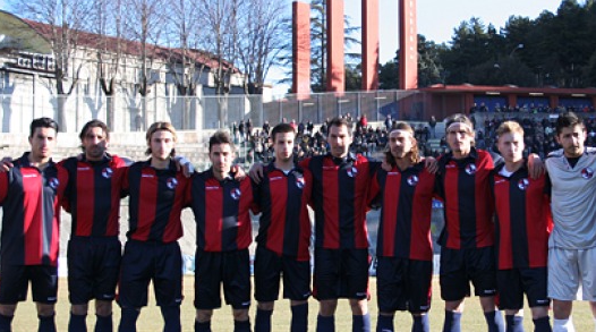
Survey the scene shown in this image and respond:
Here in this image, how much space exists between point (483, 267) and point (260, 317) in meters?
2.13

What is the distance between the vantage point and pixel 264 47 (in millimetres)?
48563

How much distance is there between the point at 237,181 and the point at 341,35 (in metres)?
40.8

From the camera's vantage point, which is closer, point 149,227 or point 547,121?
point 149,227

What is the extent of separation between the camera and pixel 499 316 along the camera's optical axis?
6975 millimetres

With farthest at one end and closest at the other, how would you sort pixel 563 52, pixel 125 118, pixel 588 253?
pixel 563 52, pixel 125 118, pixel 588 253

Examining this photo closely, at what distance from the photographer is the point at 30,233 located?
722cm

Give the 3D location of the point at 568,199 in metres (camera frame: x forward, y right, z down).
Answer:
(6.73, 2.38, 0.30)

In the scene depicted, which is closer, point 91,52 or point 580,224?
point 580,224

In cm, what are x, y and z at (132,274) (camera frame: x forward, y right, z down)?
(721, -151, 99)

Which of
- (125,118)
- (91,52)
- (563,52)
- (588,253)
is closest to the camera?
(588,253)

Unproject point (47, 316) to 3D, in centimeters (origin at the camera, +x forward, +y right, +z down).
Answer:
(720, -227, 137)

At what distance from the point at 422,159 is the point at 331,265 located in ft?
4.70

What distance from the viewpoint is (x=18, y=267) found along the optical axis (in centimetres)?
718

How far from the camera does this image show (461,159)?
7279 millimetres

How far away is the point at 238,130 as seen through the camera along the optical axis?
3406 centimetres

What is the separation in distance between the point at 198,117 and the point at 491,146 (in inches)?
552

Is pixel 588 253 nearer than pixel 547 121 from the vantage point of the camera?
Yes

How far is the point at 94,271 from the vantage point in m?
7.25

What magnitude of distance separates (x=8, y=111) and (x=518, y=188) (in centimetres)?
2993

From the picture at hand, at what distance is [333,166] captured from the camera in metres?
7.63

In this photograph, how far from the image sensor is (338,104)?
4365cm

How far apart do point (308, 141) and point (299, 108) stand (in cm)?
993
